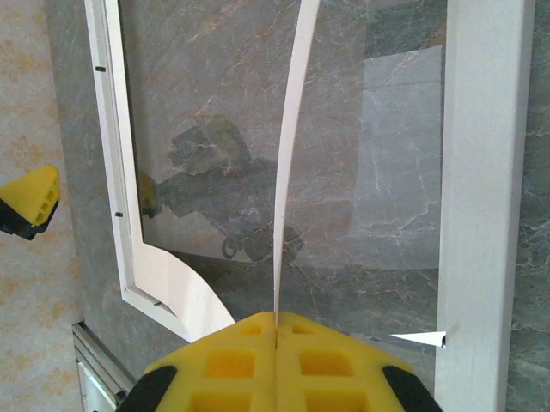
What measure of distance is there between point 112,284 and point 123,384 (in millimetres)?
157

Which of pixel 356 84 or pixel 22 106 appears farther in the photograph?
pixel 22 106

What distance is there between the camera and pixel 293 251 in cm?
21.3

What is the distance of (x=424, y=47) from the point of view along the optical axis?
0.142m

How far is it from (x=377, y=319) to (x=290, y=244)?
0.067 meters

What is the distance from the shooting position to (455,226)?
0.136 metres

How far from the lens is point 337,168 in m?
0.181

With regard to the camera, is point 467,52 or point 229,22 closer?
point 467,52

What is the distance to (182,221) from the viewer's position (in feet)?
0.980

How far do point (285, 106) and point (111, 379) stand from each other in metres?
0.525

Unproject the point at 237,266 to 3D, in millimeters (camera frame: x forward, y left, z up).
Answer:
(254, 31, -48)

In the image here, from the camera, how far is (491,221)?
0.127 meters

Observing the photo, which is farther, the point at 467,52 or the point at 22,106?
the point at 22,106

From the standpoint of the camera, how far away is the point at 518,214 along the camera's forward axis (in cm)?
12.7

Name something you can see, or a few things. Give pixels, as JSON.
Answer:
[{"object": "mat", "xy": [289, 163]}]

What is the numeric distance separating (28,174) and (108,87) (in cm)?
12.6

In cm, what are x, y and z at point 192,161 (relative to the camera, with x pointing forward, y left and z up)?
(27.5, 7.1, 3.4)

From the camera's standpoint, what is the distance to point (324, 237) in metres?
0.194
